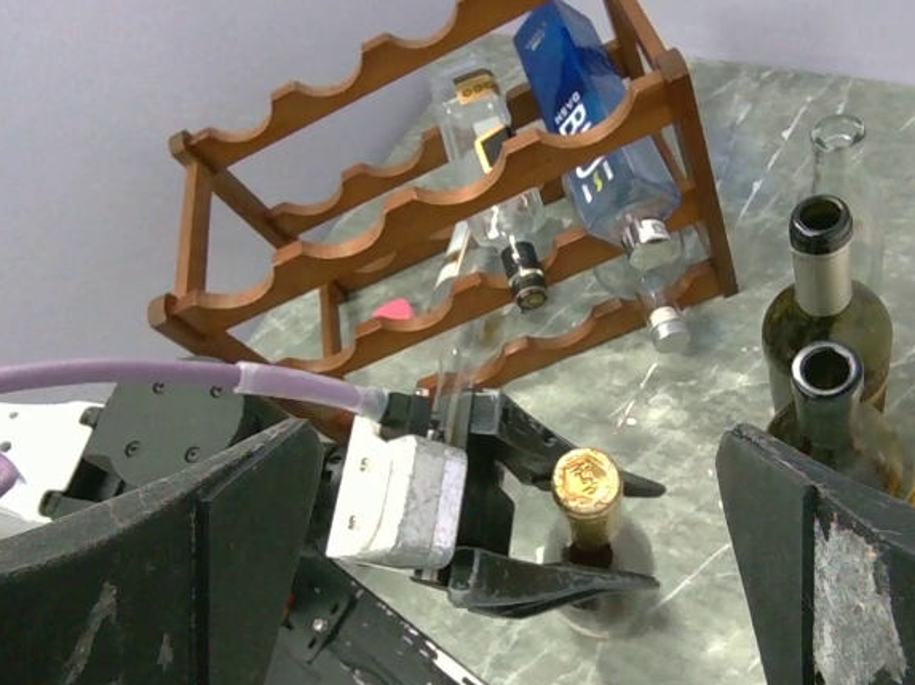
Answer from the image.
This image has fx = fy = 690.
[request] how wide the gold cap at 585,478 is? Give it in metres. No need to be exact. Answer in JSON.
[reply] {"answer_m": 0.03}
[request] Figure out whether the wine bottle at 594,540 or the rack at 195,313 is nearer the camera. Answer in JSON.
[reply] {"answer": "wine bottle"}
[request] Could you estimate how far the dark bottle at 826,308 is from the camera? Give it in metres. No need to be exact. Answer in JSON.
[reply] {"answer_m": 0.37}
